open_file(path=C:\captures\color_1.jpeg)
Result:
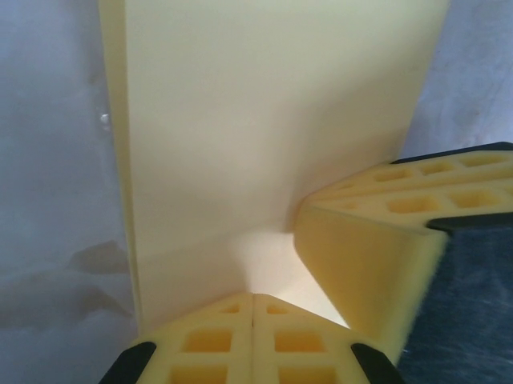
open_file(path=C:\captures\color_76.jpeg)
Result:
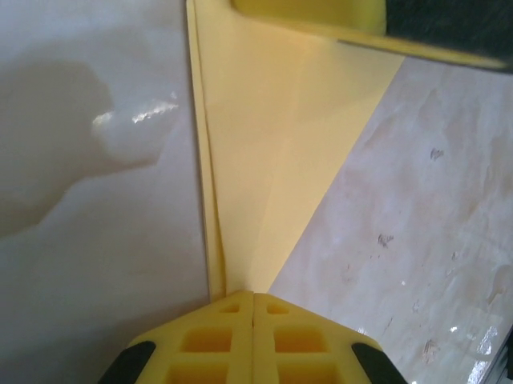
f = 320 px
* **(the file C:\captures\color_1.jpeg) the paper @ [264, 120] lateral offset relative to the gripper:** 0.003 meters right
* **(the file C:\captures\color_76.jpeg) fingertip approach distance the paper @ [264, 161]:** 0.017 meters
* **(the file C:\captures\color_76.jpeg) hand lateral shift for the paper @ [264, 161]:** 0.003 meters right
